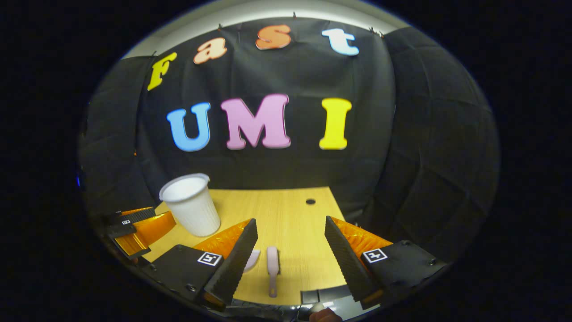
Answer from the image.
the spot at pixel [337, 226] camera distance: 0.117 metres
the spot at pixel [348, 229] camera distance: 0.109 metres
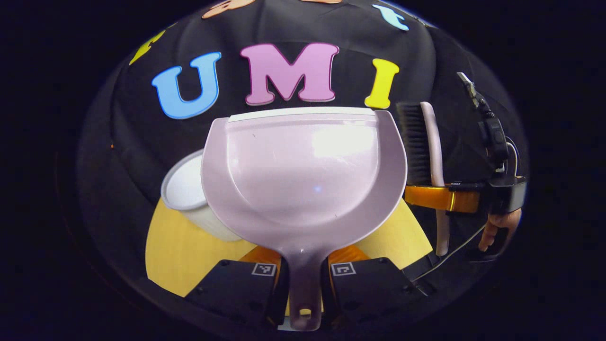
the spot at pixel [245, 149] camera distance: 0.142 metres
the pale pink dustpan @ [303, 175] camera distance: 0.140 metres
